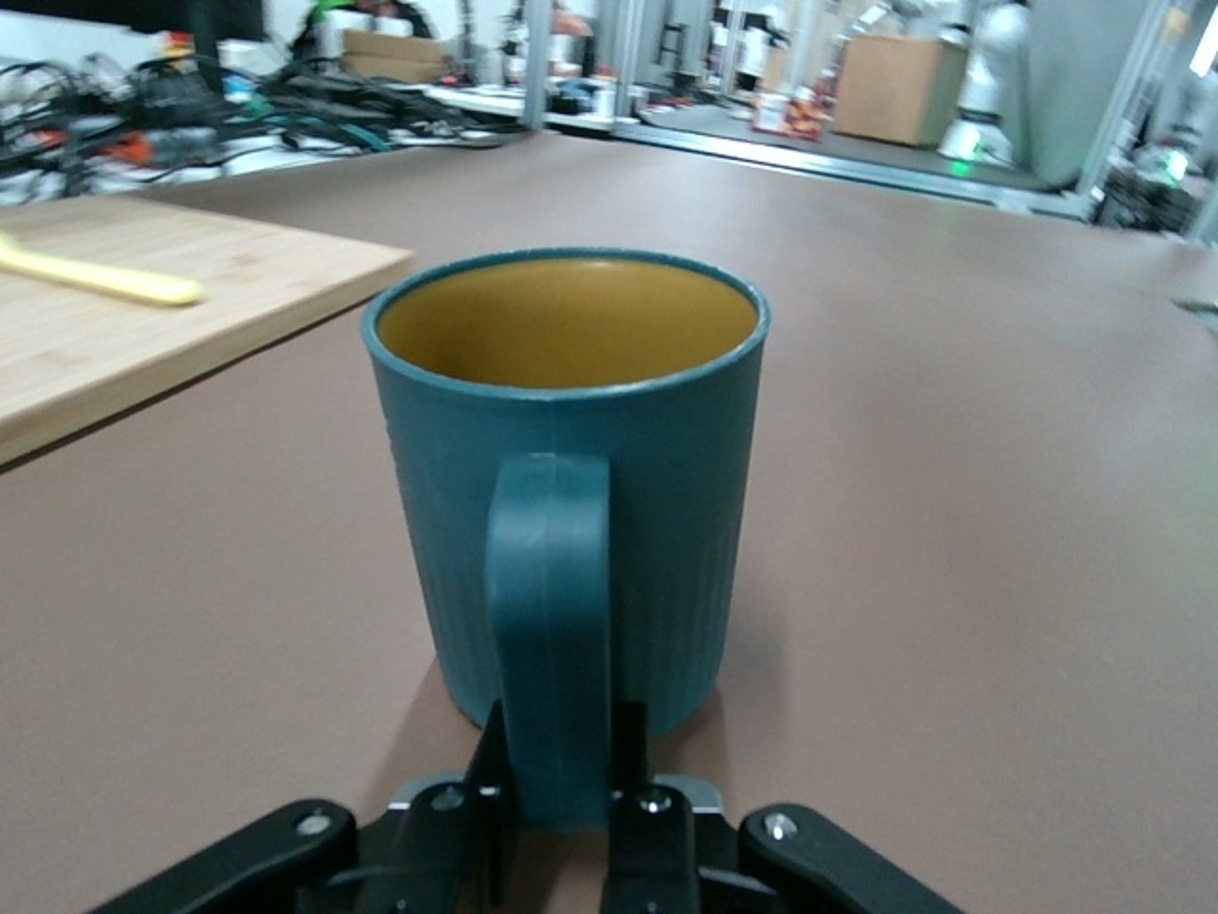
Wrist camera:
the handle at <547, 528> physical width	17mm
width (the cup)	68mm
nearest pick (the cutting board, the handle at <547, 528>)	The handle
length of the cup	116mm
